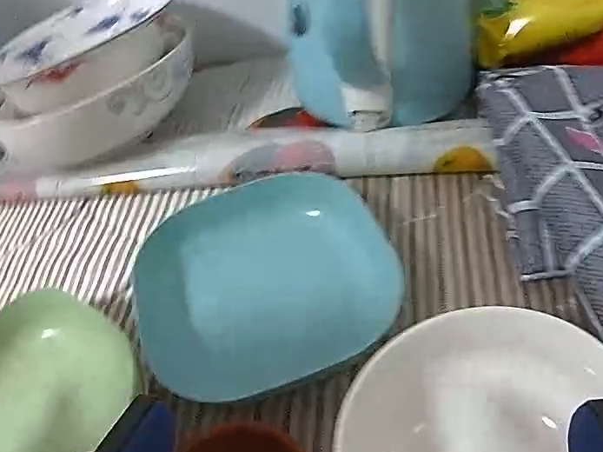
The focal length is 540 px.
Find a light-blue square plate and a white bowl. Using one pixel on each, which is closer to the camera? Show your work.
Light-blue square plate: at (276, 279), depth ≈ 30.3 cm
White bowl: at (122, 114), depth ≈ 34.2 cm
Depths: 30.3 < 34.2
Closer: light-blue square plate
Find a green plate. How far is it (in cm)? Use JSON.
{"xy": [49, 373], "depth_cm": 26.0}
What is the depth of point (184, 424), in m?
0.252
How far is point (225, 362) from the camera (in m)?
0.269
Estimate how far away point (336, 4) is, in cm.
25.9
